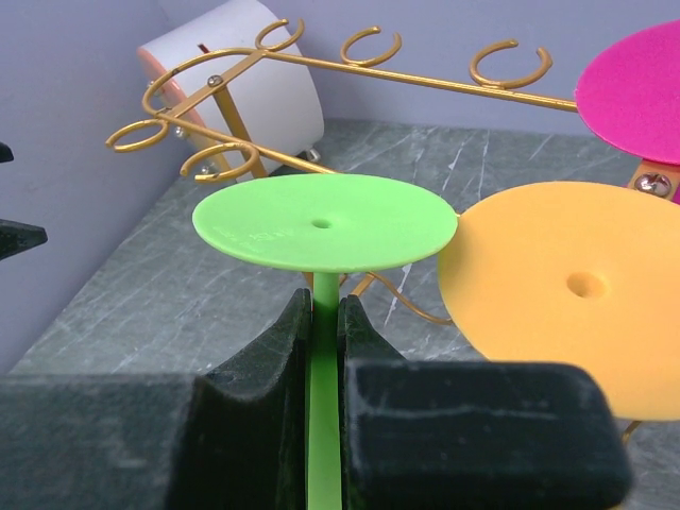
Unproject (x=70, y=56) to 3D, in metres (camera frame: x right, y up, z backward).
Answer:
(-0.425, 0.299, -0.633)

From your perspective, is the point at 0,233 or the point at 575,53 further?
the point at 575,53

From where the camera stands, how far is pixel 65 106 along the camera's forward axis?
0.64 meters

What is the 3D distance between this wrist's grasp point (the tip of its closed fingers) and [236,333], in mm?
429

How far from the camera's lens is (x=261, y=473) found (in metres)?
0.06

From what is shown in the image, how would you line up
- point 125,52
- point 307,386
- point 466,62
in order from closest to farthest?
point 307,386, point 466,62, point 125,52

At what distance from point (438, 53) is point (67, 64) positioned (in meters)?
0.56

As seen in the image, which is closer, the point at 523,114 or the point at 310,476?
the point at 310,476

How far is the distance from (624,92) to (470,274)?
10.4 cm

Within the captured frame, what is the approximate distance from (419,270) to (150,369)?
37.3 centimetres

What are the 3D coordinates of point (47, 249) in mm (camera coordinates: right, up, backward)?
(-476, 5, -654)

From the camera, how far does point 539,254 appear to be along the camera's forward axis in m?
0.11

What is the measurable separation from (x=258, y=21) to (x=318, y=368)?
55.9 centimetres

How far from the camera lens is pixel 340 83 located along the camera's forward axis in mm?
719

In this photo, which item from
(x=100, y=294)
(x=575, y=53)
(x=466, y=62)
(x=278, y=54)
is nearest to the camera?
(x=278, y=54)

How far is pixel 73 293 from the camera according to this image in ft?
2.30

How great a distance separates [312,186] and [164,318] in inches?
20.70

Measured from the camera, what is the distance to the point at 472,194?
1.928 ft

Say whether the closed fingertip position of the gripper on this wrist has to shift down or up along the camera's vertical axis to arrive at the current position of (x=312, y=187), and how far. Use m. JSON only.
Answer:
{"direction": "up", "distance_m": 0.039}

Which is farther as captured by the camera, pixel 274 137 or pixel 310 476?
pixel 274 137

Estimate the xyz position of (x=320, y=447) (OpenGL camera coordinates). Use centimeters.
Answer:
(-0.8, -5.5, -11.6)

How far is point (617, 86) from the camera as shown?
0.15 metres

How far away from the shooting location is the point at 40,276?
0.65 metres

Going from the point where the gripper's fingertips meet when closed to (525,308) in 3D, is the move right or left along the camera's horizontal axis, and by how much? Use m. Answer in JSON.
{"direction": "right", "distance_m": 0.046}

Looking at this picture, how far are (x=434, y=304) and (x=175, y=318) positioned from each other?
0.36m

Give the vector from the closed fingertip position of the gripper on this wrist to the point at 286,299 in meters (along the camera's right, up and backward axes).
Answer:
(-0.079, -0.046, -0.408)

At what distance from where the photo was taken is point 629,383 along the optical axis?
0.278 feet
